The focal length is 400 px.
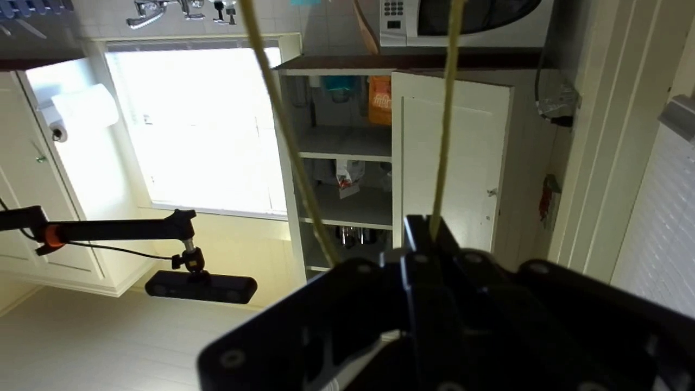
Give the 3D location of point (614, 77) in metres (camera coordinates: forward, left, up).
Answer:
(0.796, -0.528, 0.239)

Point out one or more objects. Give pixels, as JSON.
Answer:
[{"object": "yellowish bag handle", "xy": [447, 108]}]

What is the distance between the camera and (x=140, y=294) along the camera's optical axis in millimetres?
2596

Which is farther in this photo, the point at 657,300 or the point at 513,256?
the point at 513,256

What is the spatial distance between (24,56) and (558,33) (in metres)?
2.423

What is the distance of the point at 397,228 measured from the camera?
1520 millimetres

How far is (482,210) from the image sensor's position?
1.179 m

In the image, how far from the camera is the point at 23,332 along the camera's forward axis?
7.899 feet

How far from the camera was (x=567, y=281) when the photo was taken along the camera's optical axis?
0.372ft

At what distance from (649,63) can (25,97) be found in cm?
218.7

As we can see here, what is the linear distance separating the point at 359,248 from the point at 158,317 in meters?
1.469

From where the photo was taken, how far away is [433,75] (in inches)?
45.11

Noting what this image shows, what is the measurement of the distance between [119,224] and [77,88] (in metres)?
1.751

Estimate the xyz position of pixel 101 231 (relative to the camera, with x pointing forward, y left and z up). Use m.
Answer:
(0.596, 0.372, -0.051)

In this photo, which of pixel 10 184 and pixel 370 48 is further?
pixel 10 184

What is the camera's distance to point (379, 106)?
144.5cm

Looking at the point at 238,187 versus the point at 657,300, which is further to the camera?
the point at 238,187

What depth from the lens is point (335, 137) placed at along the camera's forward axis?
1.640 meters
